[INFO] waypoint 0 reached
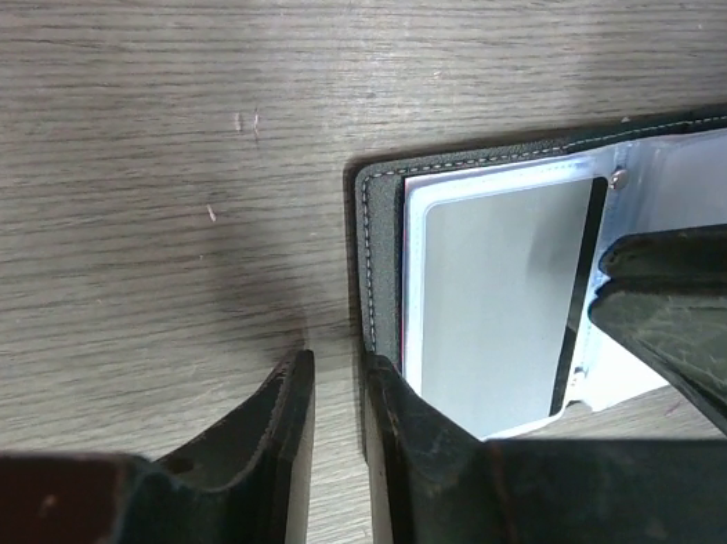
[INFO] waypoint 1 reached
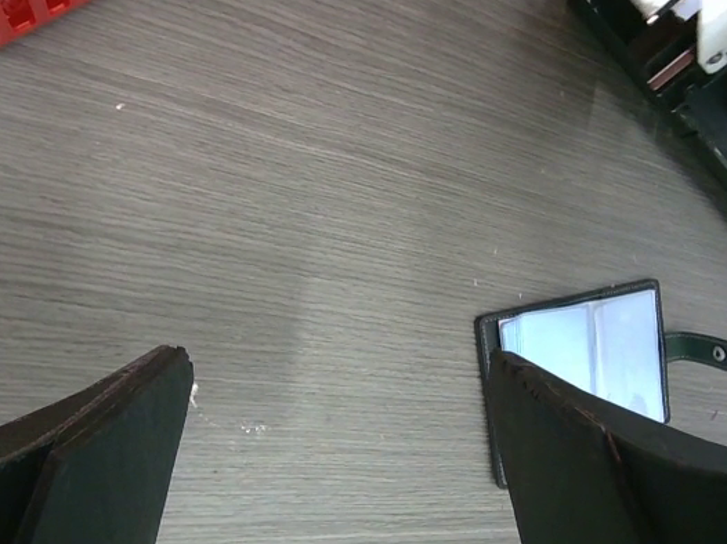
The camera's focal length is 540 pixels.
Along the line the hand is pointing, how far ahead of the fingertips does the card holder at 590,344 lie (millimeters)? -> 114
